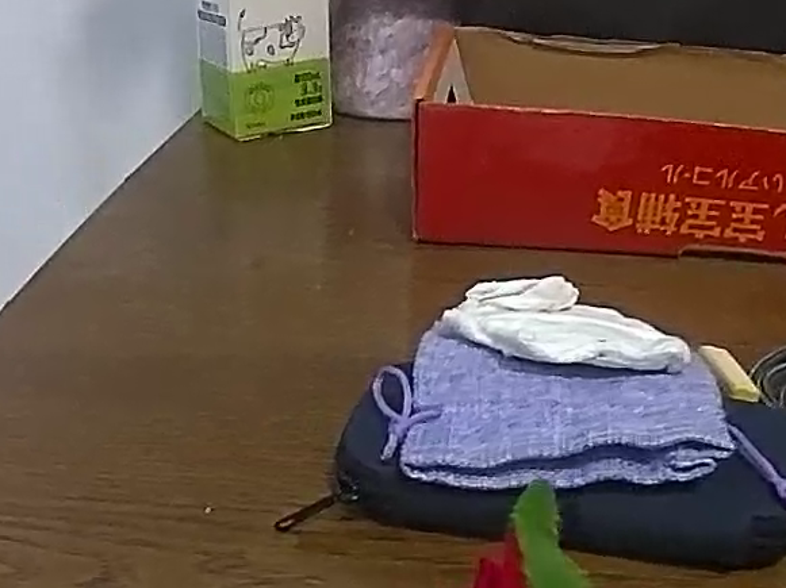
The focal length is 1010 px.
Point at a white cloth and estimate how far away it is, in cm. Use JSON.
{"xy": [522, 318], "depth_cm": 33.7}
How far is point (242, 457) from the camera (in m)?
0.327
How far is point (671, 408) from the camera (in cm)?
28.9
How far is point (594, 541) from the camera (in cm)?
28.8
